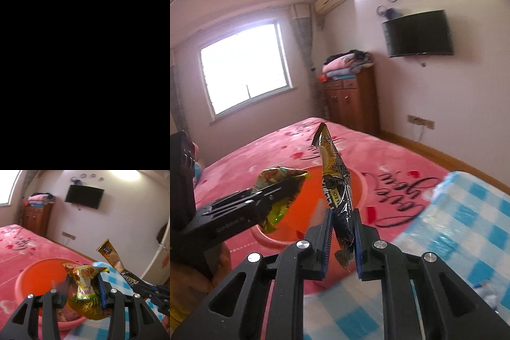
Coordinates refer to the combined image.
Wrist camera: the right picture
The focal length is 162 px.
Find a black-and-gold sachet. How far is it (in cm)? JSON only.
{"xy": [338, 183], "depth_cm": 13.8}
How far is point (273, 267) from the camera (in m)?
0.06
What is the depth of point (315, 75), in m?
2.28
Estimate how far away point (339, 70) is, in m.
1.64
